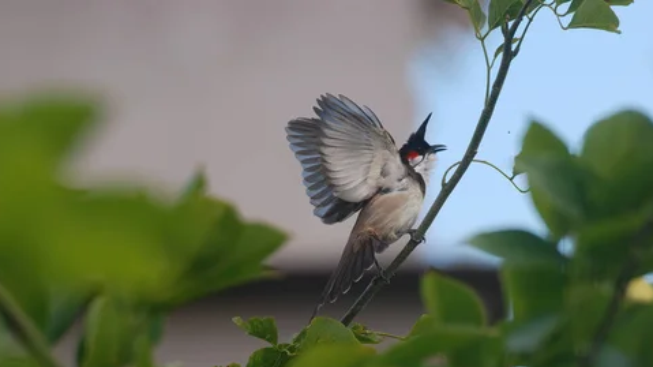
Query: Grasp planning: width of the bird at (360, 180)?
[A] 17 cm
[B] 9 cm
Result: B
